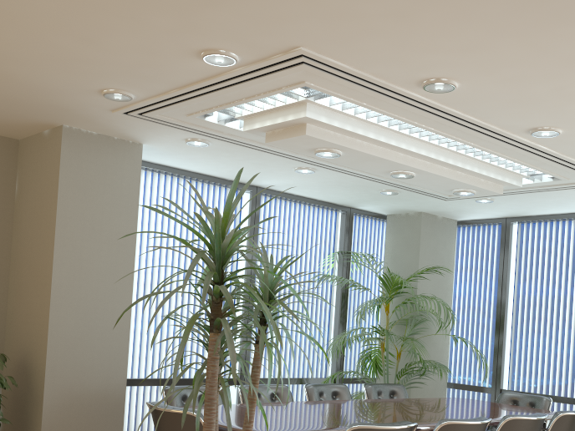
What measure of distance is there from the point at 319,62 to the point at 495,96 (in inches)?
49.4

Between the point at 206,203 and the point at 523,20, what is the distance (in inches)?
203

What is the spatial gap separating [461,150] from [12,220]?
13.8ft

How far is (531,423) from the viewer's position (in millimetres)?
5697

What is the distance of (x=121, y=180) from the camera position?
22.4 feet

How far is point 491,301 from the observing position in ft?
32.5

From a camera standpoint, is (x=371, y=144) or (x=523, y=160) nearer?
(x=371, y=144)

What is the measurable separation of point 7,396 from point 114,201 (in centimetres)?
209

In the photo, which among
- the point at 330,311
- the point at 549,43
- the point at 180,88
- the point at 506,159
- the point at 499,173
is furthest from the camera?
the point at 330,311

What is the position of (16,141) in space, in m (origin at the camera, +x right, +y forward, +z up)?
(-2.58, 7.16, 0.69)

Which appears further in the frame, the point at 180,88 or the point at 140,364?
the point at 140,364

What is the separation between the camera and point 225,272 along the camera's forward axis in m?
2.85

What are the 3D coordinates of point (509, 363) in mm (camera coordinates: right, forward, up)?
(2934, 9575, -1952)

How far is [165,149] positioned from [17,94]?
1.76 meters

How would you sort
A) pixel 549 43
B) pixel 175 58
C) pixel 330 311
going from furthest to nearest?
pixel 330 311
pixel 175 58
pixel 549 43

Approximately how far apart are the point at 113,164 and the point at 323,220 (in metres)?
3.54

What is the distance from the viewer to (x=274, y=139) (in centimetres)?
581

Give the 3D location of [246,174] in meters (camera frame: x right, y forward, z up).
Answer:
(-0.45, 8.10, 0.44)

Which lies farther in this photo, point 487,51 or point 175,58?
point 175,58

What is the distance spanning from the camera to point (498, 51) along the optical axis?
4.22 m

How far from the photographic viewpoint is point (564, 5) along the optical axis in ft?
11.9

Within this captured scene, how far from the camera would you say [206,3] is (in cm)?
387

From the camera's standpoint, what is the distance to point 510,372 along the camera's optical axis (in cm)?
951
